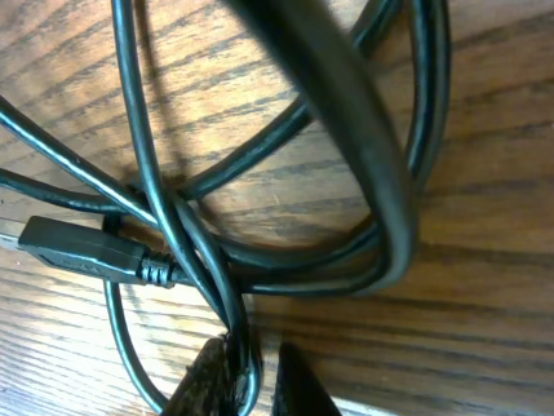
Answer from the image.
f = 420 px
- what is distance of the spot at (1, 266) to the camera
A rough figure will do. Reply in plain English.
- It's 14 cm away.
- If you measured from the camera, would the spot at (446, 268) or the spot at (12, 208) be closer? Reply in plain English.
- The spot at (446, 268) is nearer.
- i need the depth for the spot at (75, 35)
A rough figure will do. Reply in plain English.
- Close to 10 cm.
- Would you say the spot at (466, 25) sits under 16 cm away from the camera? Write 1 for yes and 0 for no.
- 1
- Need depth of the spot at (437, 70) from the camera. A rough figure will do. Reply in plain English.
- I'd estimate 6 cm.
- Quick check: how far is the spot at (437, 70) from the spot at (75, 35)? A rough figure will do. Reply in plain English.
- Just about 8 cm.
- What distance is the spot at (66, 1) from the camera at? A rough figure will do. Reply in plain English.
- That's 9 cm.
